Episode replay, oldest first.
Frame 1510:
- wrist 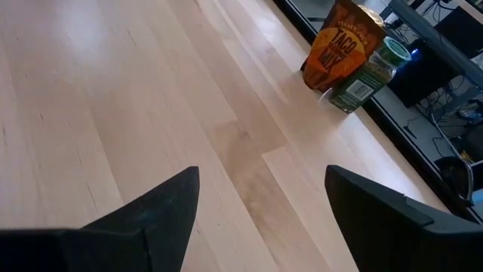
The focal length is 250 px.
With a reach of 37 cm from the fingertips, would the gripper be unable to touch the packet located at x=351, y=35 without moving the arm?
nope
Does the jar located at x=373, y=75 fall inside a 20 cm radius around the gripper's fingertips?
nope
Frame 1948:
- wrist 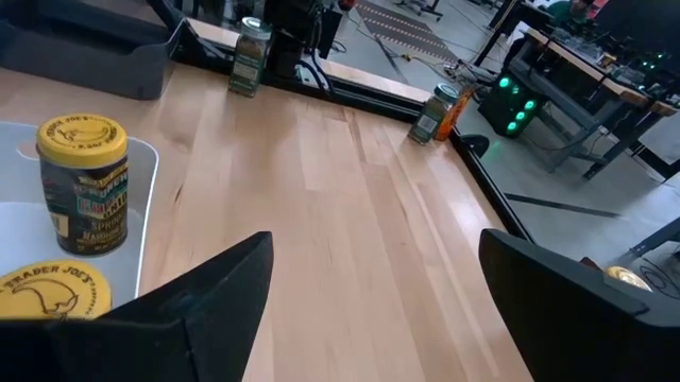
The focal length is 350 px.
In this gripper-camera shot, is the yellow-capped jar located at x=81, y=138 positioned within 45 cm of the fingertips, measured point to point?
yep
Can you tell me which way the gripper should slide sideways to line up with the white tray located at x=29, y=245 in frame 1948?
left
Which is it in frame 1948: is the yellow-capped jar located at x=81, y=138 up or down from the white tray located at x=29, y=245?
up
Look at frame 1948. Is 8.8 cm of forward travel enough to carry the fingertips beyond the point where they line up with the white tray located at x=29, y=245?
nope
